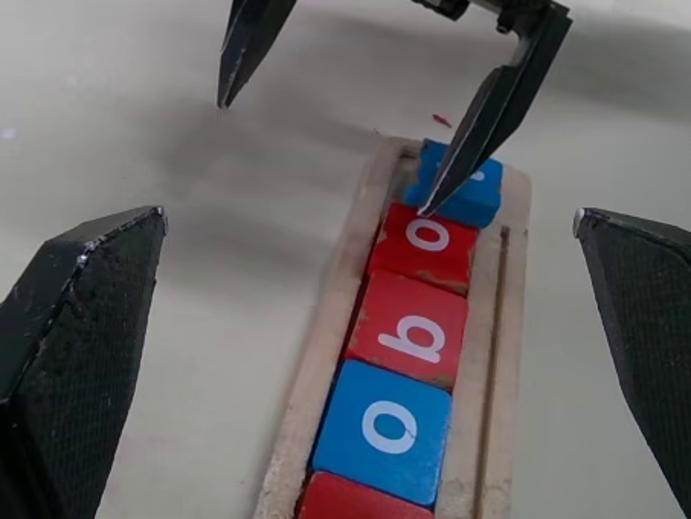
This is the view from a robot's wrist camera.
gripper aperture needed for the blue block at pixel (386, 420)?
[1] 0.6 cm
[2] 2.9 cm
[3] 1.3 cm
2
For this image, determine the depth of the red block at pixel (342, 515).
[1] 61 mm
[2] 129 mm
2
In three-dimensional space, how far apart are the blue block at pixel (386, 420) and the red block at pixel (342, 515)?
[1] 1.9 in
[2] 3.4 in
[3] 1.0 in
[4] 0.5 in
3
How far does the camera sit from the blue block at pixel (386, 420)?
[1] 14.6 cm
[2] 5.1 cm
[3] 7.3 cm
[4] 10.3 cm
1
